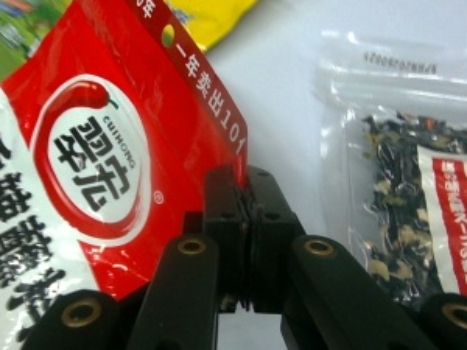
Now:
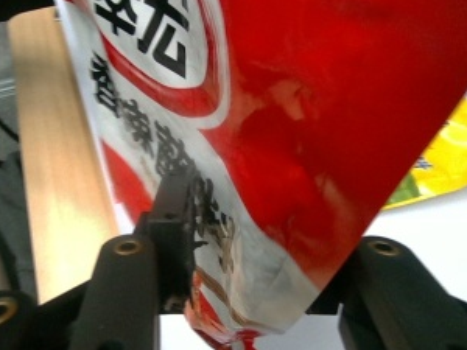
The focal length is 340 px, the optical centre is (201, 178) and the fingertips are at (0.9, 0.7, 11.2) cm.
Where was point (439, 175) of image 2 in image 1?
[206, 23]
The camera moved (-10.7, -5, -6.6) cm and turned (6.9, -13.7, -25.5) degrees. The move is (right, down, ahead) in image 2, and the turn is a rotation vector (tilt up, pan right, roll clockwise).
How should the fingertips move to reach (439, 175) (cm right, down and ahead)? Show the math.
Same point in image 1: (206, 23)
Lens distortion: small
Without the rotation = (206, 23) rotated by (-6.9, 13.7, 25.5) degrees = (344, 97)
Shift in x = 344 - 439 = -95 px
Pixels from centre = 344 - 201 = 143 px
Depth = (focal length * move right - pixels from centre * move ahead) / shift = (340 * (-10.7) - 143 * (-6.6)) / (-95) = (-3638 - (-943.8)) / (-95) = -2694.2 / (-95) = 28.4 cm
Right of the camera ≈ 20.1 cm
Down from the camera ≈ -0.3 cm
From the fingertips = (right, down, depth) - fingertips = (20.1, -0.3, 28.4) - (0.9, 0.7, 11.2) = (19.2, -1.0, 17.2) cm
If I closed now, would that point be between the fingertips? no
